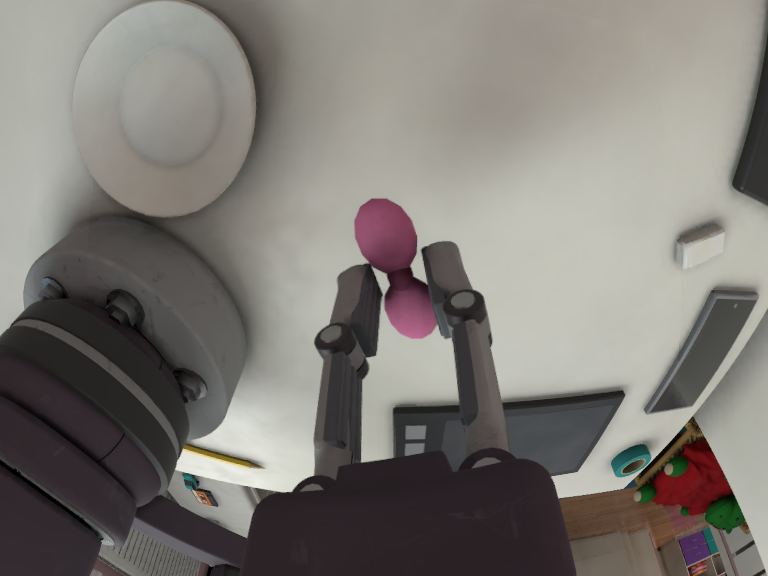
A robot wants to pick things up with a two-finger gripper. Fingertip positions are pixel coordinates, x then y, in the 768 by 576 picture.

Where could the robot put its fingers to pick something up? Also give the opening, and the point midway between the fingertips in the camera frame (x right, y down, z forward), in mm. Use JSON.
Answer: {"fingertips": [[695, 267], [697, 215]], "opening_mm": 42, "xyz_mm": [211, -30, 192]}

